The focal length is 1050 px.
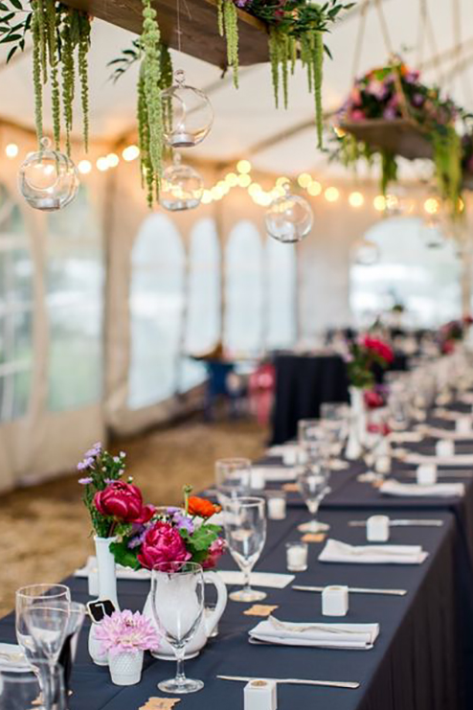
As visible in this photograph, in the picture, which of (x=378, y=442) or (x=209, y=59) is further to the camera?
(x=378, y=442)

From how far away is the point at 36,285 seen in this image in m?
7.96

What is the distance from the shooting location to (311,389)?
30.1 ft

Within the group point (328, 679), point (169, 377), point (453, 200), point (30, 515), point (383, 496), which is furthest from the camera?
point (169, 377)

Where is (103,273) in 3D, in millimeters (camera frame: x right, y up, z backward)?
(-1171, 719, -9276)

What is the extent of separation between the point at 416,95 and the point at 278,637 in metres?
3.34

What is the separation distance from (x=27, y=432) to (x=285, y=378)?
2380 mm

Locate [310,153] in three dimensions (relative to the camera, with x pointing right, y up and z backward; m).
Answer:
(0.83, 2.25, -11.69)

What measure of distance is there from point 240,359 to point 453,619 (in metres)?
7.71

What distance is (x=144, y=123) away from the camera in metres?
2.47

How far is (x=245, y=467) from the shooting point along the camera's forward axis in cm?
296

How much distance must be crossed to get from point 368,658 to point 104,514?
1.95 ft

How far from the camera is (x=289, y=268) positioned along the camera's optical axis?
47.3 feet

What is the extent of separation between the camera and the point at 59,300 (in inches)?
334

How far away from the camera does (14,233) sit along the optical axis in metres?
7.77

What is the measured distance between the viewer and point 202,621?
6.60 ft

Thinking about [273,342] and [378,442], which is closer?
[378,442]

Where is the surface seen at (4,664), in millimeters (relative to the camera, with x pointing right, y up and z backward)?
(-443, -590, -2040)

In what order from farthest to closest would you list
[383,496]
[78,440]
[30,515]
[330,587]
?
[78,440], [30,515], [383,496], [330,587]

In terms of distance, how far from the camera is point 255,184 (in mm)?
11609

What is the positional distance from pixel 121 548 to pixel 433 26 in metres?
7.01

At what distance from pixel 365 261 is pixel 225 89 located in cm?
256

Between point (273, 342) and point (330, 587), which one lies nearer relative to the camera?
point (330, 587)
